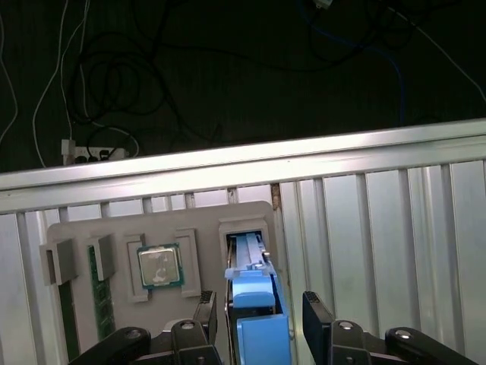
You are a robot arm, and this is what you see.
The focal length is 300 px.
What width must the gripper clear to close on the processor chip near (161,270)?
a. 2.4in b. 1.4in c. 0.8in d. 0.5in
b.
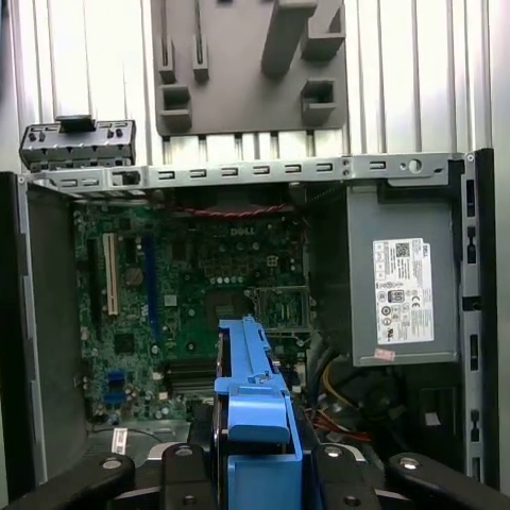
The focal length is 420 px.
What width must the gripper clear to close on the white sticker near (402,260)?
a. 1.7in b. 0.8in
a.
